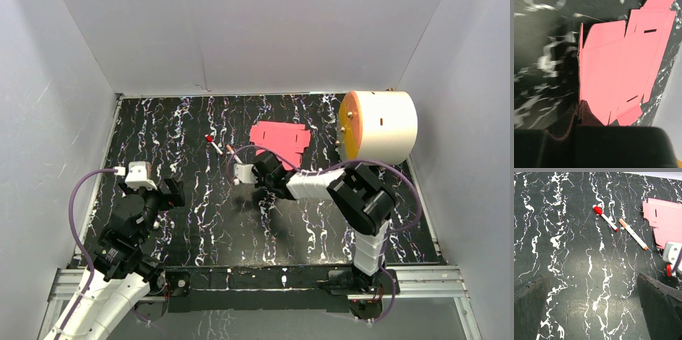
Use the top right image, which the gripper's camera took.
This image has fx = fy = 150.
From where the picture was taken, the sheet at (614, 70) is about 20.3 cm away.
Looking through the camera, pixel (661, 49) is about 30.1 cm away.
From the lens, pixel (603, 25) is about 15.2 cm away.
The sheet at (614, 70) and pixel (660, 78) are 25.4 cm apart.
The distance from the camera to pixel (592, 10) is 13.4 cm.
